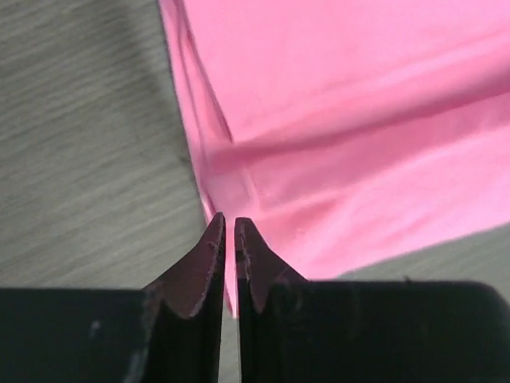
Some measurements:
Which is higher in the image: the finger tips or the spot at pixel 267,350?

the finger tips

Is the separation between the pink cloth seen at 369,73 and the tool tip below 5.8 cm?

no

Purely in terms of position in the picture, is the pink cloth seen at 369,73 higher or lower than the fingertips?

higher

